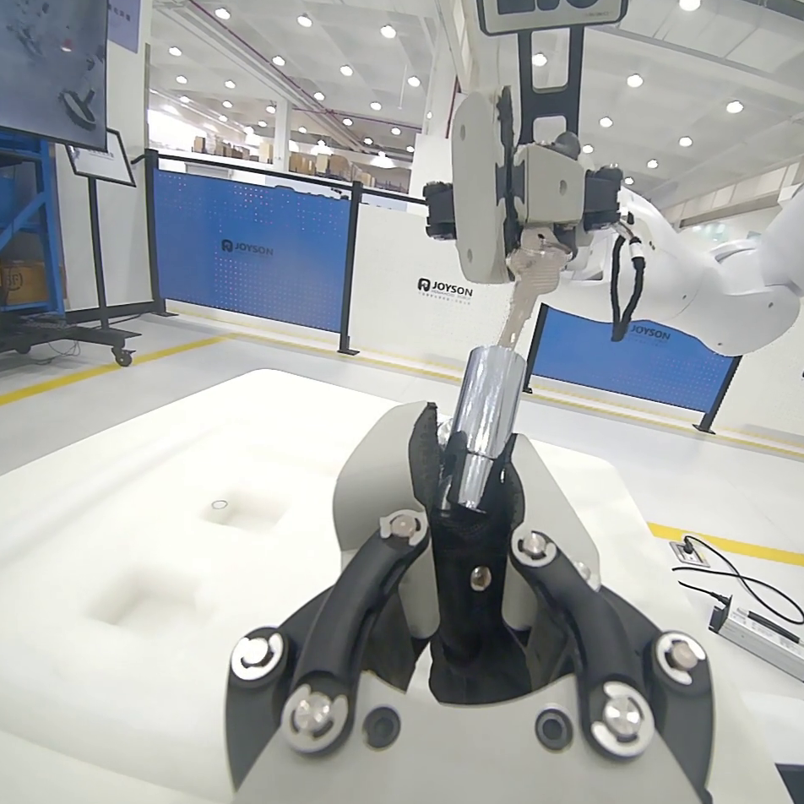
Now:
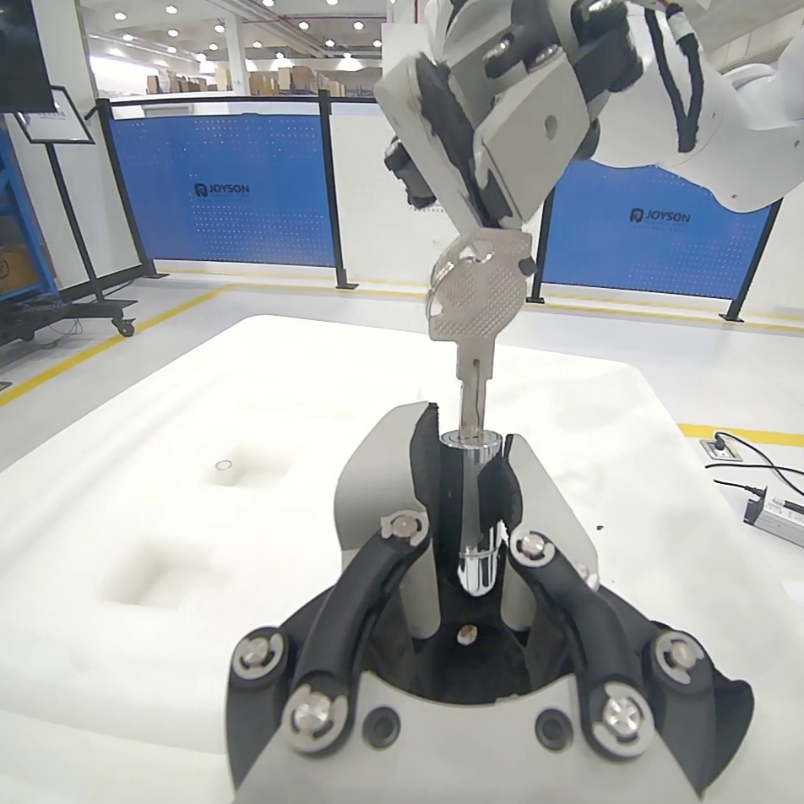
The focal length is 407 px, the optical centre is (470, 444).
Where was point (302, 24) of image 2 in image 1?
[346, 121]
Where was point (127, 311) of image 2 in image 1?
[128, 342]
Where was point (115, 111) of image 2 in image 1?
[161, 162]
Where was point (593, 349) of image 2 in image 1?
[574, 441]
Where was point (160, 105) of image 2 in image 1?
[203, 165]
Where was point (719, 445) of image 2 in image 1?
[688, 549]
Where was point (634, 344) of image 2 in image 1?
[613, 441]
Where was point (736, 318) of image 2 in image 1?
[708, 430]
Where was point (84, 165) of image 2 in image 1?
[120, 203]
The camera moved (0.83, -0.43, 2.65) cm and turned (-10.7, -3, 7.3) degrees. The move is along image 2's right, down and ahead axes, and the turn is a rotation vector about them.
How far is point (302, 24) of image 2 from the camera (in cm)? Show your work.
Same point in image 1: (346, 121)
Lens distortion: too large to triangulate
Estimated depth ≈ 410.7 cm
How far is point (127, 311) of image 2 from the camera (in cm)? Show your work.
Same point in image 1: (128, 342)
Lens distortion: too large to triangulate
Estimated depth ≈ 238.5 cm
